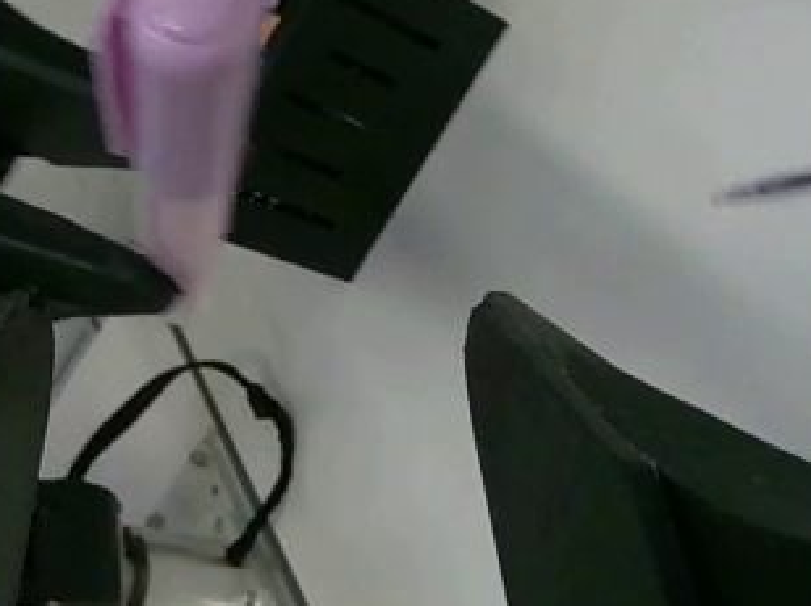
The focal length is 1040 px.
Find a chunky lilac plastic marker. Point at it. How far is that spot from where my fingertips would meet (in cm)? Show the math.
Where the fingertips would meet: at (259, 312), depth ≈ 14.9 cm
Chunky lilac plastic marker: at (174, 51), depth ≈ 11.0 cm
Forward = object depth − fingertip depth = 11.0 − 14.9 = -3.9 cm
Right of the fingertips ≈ -0.8 cm
Down from the fingertips ≈ -3.3 cm
Distance = √(forward² + right² + down²) = √((-3.9)² + (-0.8)² + (-3.3)²) = 5.2 cm
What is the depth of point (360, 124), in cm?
59.9
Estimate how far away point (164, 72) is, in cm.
11.1
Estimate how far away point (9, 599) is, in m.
0.12
